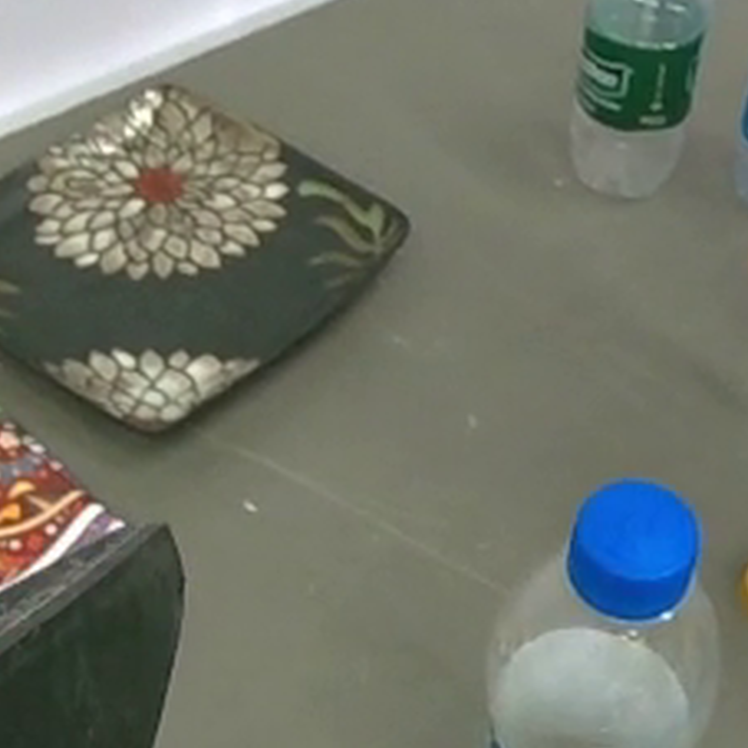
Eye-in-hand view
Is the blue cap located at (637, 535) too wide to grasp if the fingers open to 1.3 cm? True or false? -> True.
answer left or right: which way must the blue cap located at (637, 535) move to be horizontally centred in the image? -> Left.
